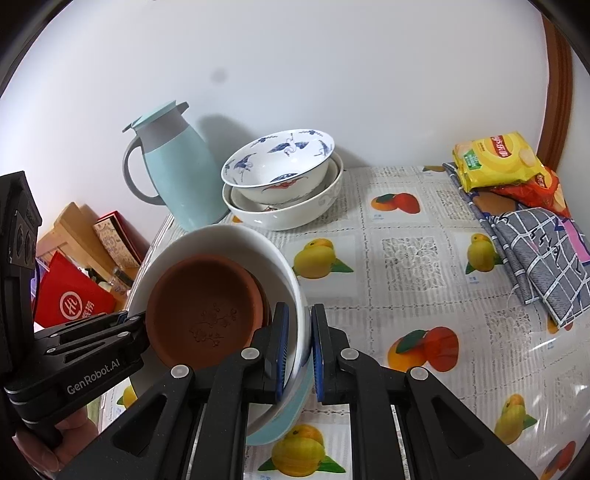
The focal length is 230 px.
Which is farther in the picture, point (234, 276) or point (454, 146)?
point (454, 146)

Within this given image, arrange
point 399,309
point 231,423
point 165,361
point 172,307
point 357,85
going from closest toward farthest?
point 231,423
point 165,361
point 172,307
point 399,309
point 357,85

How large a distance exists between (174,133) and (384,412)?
1.298 feet

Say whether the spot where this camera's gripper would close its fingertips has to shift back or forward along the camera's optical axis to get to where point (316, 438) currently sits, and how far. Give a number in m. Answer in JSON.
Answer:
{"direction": "forward", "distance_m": 0.040}

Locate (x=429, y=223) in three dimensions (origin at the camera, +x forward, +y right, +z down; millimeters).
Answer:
(303, 197, -44)

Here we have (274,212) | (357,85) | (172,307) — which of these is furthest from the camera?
(357,85)

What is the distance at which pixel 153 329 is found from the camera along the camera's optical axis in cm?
10.4

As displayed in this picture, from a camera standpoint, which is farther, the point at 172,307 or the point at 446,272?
the point at 446,272

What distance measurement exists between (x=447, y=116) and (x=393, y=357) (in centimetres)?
44.2

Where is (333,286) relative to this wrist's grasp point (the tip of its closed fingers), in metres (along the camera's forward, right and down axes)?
(0.145, 0.040, 0.005)

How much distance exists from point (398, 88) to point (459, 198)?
0.745 feet

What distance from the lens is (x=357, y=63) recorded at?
280 millimetres

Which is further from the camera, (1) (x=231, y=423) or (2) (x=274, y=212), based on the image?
(2) (x=274, y=212)

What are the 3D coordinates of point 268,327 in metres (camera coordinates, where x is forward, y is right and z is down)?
(0.098, -0.014, 0.034)

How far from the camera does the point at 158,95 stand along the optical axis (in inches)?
12.44

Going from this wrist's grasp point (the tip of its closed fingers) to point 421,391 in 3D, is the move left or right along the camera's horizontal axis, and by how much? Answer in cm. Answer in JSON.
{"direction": "right", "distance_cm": 3.8}

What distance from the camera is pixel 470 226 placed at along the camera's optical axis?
0.927 feet

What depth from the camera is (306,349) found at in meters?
0.086

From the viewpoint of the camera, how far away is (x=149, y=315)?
0.107m

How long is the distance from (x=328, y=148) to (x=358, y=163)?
0.450 ft

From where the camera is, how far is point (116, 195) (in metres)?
0.513

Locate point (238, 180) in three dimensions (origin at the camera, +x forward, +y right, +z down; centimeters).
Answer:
(35.5, -10.1, -11.9)

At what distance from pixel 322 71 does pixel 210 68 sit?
0.204 meters

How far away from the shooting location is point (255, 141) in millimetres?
377

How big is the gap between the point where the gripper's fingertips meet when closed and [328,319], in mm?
131

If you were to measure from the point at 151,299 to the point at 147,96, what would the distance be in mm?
471

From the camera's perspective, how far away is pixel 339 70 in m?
0.294
